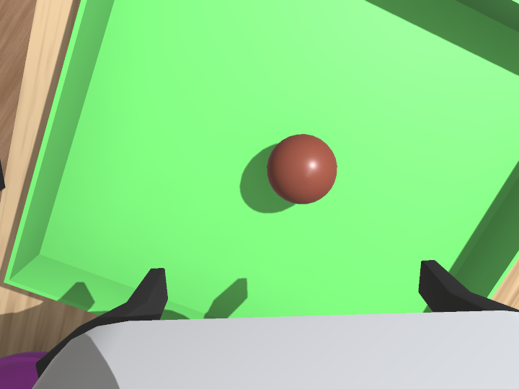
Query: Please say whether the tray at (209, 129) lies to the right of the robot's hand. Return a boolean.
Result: false
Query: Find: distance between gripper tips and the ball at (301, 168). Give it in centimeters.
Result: The separation between the fingertips and the ball at (301, 168) measures 7.7 cm.
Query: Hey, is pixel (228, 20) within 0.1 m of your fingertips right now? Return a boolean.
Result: false
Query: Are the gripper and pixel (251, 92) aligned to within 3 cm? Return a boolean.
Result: false
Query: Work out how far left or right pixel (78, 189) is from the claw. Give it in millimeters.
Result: Relative to the jaws, the side-to-side position of pixel (78, 189) is 123 mm to the left.
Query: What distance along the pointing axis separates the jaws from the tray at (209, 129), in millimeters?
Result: Moving straight along its axis, the tool tip reaches the level of the tray at (209, 129) after 110 mm.
